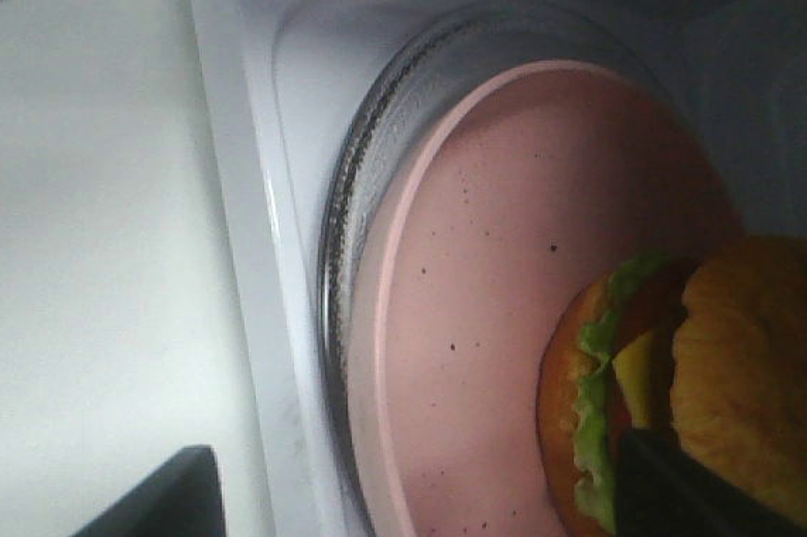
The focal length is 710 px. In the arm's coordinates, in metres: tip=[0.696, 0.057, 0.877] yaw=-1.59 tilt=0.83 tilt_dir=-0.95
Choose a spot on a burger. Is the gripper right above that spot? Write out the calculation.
Burger: at (728, 399)
Where the gripper would land: (131, 437)
Gap right in the image: about 0.109 m
Gap up in the image: about 0.013 m
Image right, in the arm's axes = (cos(yaw), sin(yaw)) = (cos(-1.59), sin(-1.59)) = (-0.019, -1.000)
Image up, in the arm's axes = (-sin(yaw), cos(yaw)) = (1.000, -0.019)
Move = gap right * image right + gap up * image up = 0.109 * (-0.019, -1.000) + 0.013 * (1.000, -0.019) = (0.011, -0.109) m
New position = tip + move = (0.696, 0.057) + (0.011, -0.109) = (0.707, -0.052) m
Length of the move = sqrt(0.011^2 + (-0.109)^2) = 0.110 m
Lined up (within 0.02 m)? 0.110 >= 0.02, so no
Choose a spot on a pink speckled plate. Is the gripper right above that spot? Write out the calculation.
Pink speckled plate: at (495, 272)
Where the gripper would land: (131, 437)
Gap right in the image: about 0.095 m
Gap up in the image: about 0.053 m
Image right, in the arm's axes = (cos(yaw), sin(yaw)) = (cos(-1.59), sin(-1.59)) = (-0.019, -1.000)
Image up, in the arm's axes = (-sin(yaw), cos(yaw)) = (1.000, -0.019)
Move = gap right * image right + gap up * image up = 0.095 * (-0.019, -1.000) + 0.053 * (1.000, -0.019) = (0.051, -0.096) m
New position = tip + move = (0.696, 0.057) + (0.051, -0.096) = (0.747, -0.039) m
Length of the move = sqrt(0.051^2 + (-0.096)^2) = 0.109 m
Lined up (within 0.02 m)? 0.109 >= 0.02, so no
